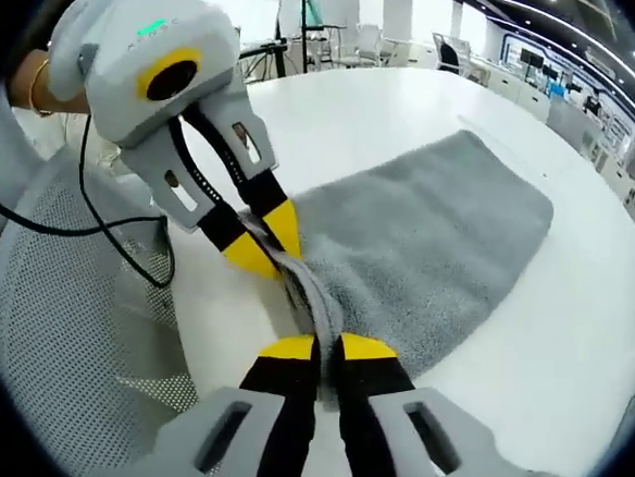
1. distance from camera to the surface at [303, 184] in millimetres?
247
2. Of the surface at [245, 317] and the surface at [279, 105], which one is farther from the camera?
surface at [279, 105]
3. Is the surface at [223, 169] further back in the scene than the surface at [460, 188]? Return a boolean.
true
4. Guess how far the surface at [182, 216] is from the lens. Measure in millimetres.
117
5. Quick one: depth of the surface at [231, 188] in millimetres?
251
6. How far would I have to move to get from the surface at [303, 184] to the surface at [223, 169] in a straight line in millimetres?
119
